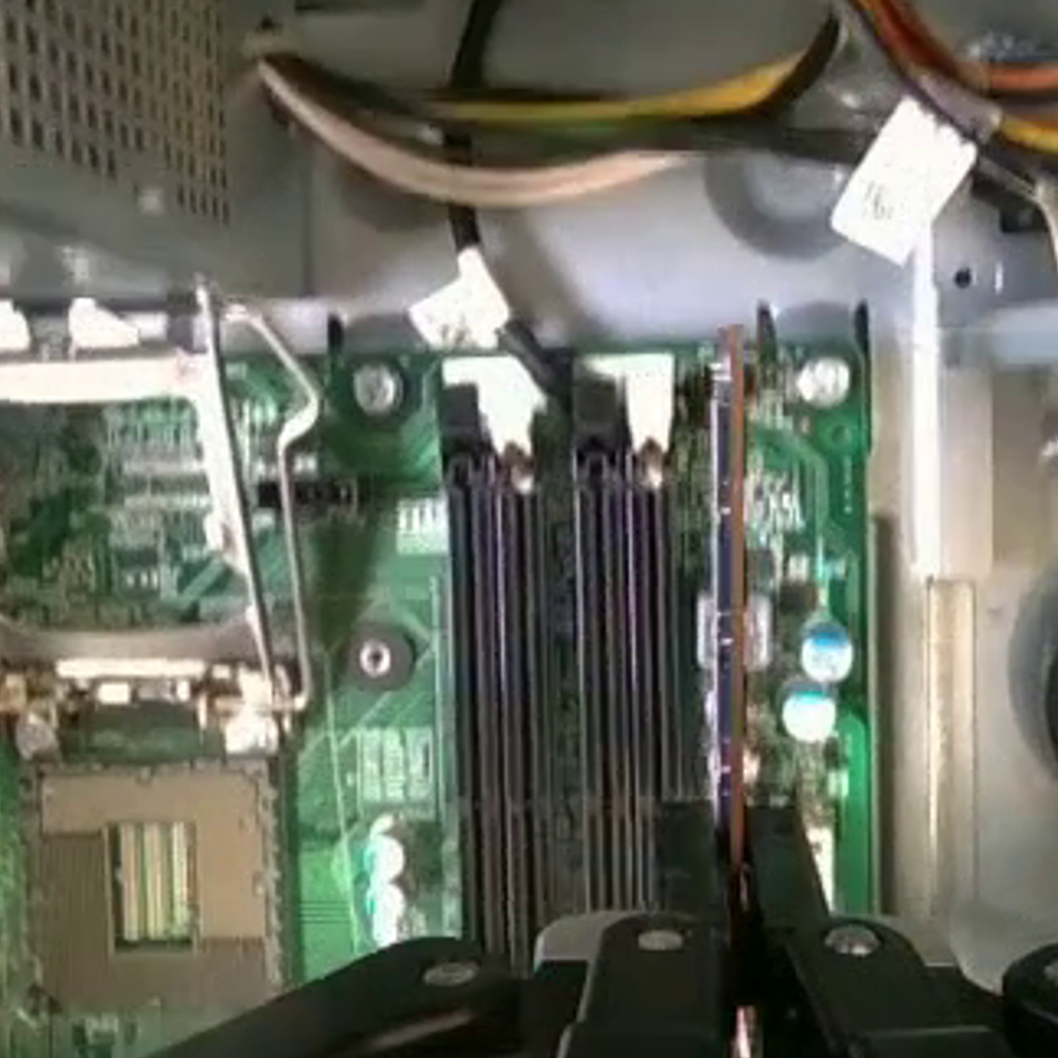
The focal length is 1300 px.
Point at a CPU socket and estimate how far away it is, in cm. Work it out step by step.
Pixel: (145, 853)
Opposite edges: (36, 891), (275, 885)
Span in the image = √((275 − 36)² + (891 − 885)²) = 239 px
Actual span ≈ 3.9 cm
Depth = focal length × actual span ÷ span in the image = 1300 × 3.9 ÷ 239 = 21.2 cm
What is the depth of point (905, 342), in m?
0.218
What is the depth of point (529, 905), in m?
0.209
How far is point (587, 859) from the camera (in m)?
0.207
